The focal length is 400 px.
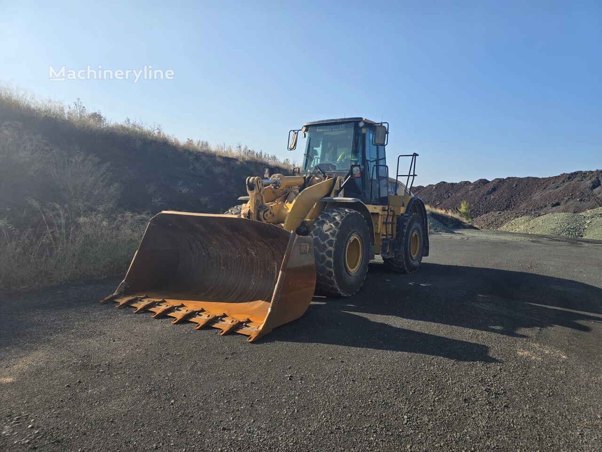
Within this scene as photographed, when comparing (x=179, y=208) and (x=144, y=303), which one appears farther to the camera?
(x=179, y=208)

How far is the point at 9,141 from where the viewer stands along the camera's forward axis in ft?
31.7

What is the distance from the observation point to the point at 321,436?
248 cm

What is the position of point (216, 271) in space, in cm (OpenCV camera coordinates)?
(-122, 65, 579)

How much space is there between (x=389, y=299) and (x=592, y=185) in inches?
1623

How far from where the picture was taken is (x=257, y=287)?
5266 mm

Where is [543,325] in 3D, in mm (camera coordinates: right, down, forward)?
(2931, 1203, 4852)

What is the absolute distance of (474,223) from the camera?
37.8m

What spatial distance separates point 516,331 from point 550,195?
42.6m

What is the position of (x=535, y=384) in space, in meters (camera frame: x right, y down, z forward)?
(1.91, 1.29, 3.26)

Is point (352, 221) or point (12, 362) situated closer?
point (12, 362)

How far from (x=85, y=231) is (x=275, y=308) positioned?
5.18 meters

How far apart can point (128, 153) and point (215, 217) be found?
10.1 m

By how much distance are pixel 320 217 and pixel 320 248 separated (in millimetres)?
516

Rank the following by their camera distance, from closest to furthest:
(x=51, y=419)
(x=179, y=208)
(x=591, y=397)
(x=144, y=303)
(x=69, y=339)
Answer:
1. (x=51, y=419)
2. (x=591, y=397)
3. (x=69, y=339)
4. (x=144, y=303)
5. (x=179, y=208)

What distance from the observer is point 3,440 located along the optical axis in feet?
7.66

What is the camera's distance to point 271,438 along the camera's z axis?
2.45 m

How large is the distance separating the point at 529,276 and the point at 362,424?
7.16 m

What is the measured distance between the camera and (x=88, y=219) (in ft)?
27.0

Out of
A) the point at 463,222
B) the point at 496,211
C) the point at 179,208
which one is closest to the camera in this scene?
the point at 179,208

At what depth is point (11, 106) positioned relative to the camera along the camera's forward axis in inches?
454

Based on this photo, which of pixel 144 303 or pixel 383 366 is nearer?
pixel 383 366

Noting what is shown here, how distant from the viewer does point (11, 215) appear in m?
7.75
